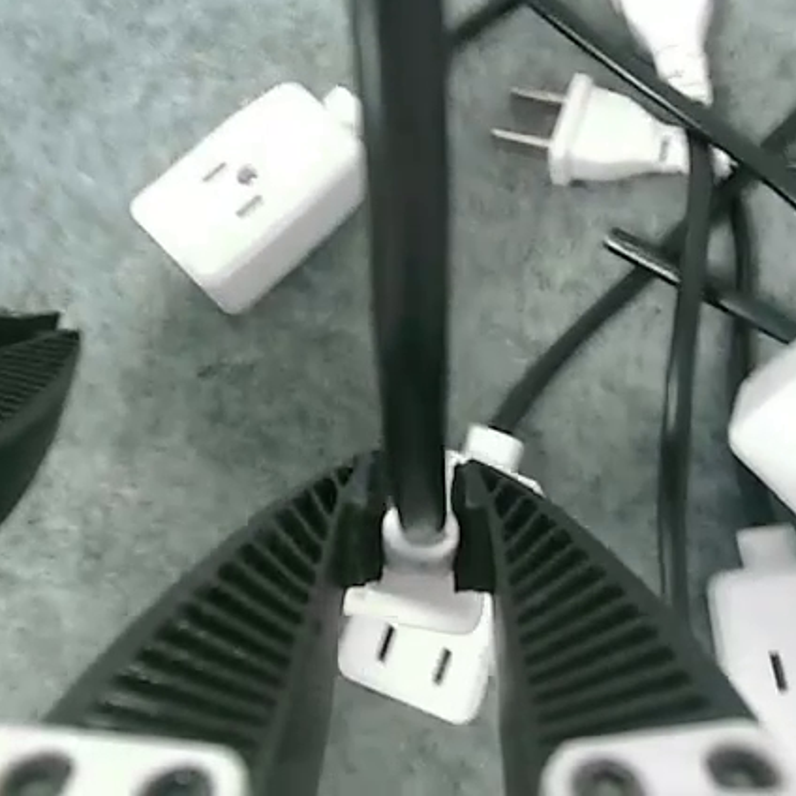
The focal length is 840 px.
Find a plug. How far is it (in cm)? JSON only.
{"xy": [263, 190], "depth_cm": 18.8}
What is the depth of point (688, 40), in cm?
18.8
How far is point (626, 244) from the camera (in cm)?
18.4
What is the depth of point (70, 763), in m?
0.071
